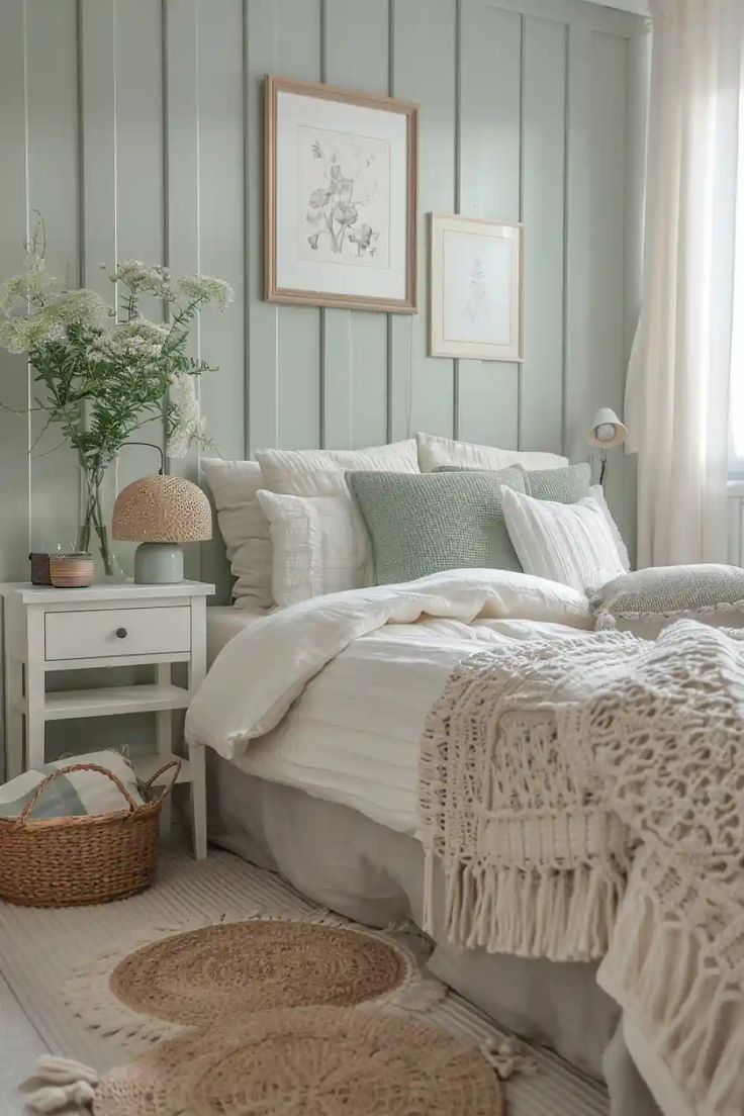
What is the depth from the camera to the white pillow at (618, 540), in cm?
348.0
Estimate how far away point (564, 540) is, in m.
3.01
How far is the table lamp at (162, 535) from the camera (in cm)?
289.1
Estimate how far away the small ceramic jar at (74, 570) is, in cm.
277.1
